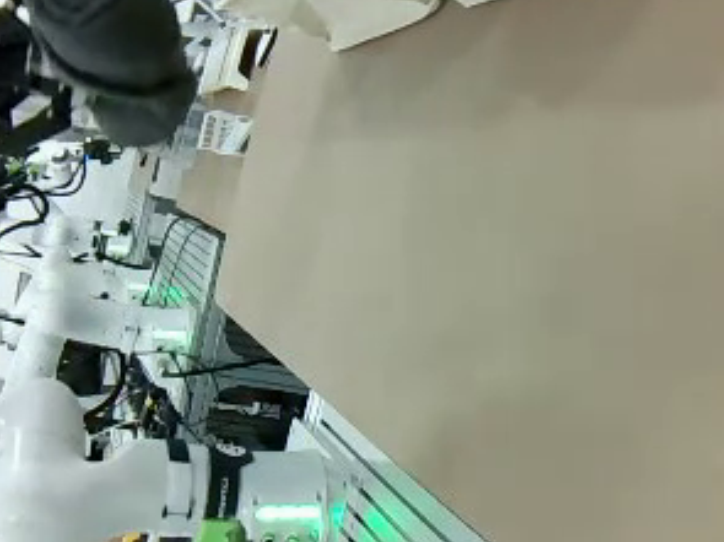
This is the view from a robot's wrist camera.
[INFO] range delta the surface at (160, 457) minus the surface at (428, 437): 44.8 centimetres
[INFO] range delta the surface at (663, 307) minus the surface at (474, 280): -16.2 centimetres
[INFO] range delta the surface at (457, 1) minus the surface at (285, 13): -17.8 centimetres
